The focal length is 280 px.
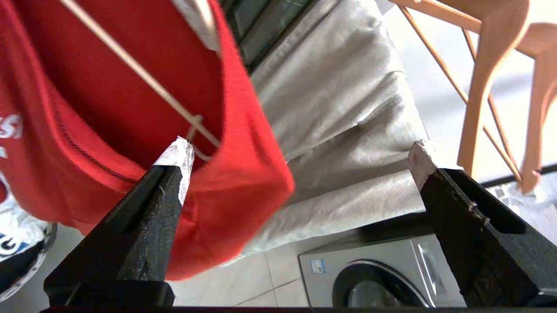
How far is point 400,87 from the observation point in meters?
0.369

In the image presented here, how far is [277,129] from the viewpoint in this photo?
0.551m

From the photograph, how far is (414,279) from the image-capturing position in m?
0.956

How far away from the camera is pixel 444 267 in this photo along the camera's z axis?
90.0 cm

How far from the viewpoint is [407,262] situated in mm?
973

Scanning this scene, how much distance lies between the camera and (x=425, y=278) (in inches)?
36.87

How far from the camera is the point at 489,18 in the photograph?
295 millimetres

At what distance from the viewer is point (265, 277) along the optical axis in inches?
46.09

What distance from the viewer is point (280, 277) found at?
3.965 feet
